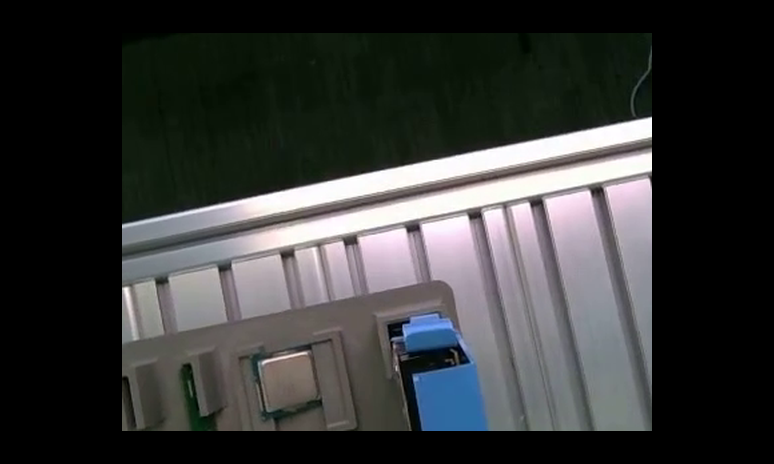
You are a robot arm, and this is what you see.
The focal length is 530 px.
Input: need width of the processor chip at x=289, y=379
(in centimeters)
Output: 3.3 centimeters
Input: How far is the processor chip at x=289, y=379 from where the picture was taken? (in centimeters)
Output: 30.6 centimeters
